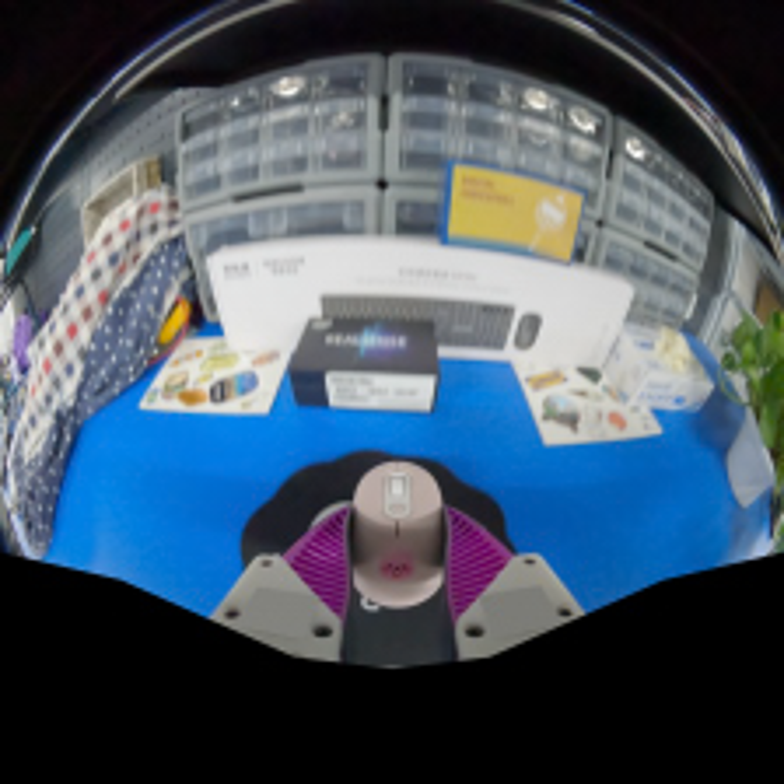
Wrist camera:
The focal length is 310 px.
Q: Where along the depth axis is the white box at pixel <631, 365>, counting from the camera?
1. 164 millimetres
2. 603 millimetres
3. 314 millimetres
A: 3
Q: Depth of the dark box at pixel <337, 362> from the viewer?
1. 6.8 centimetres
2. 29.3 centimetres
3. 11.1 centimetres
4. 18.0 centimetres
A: 2
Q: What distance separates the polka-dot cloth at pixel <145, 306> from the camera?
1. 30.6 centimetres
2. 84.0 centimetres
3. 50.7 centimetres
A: 1
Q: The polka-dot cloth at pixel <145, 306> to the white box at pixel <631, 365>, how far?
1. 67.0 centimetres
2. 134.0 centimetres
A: 1
